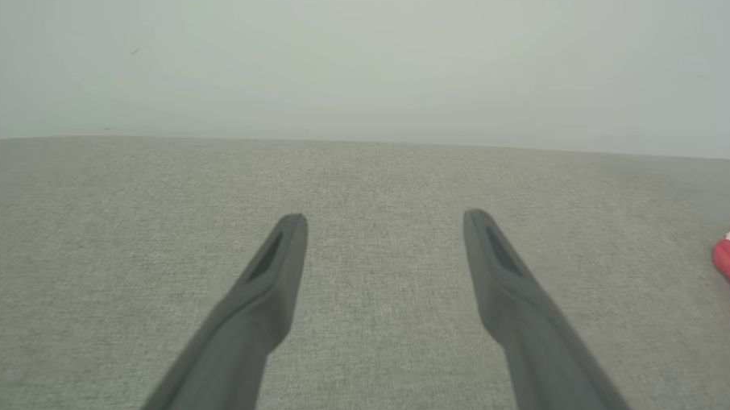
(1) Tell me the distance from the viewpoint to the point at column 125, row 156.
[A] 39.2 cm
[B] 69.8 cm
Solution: [A]
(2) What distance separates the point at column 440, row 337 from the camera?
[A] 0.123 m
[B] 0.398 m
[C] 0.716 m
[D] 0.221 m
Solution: [D]
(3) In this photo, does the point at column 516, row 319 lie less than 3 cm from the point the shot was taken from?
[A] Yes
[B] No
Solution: [B]
